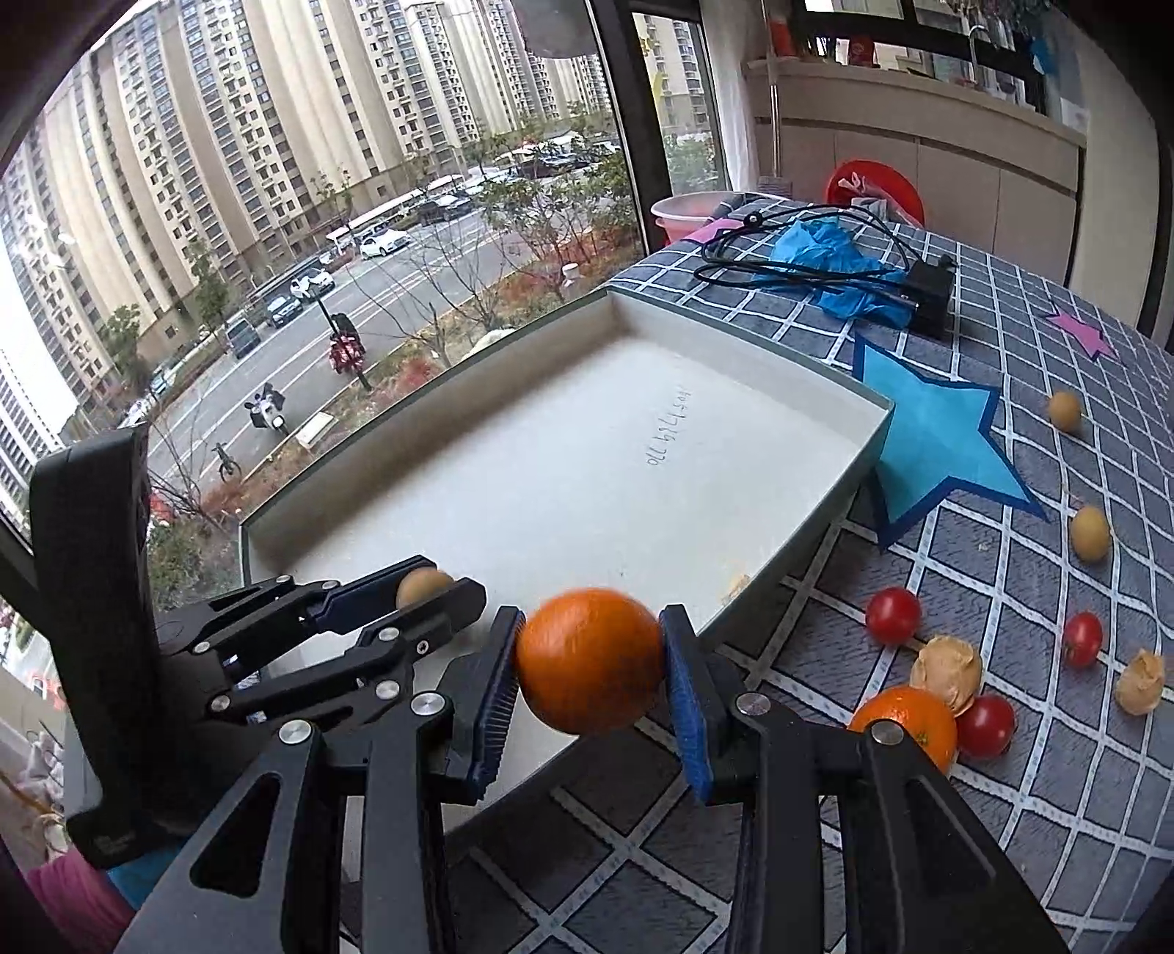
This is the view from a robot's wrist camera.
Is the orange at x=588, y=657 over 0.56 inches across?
yep
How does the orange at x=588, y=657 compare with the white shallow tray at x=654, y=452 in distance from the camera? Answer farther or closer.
closer
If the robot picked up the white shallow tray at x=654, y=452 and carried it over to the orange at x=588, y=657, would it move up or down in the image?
down
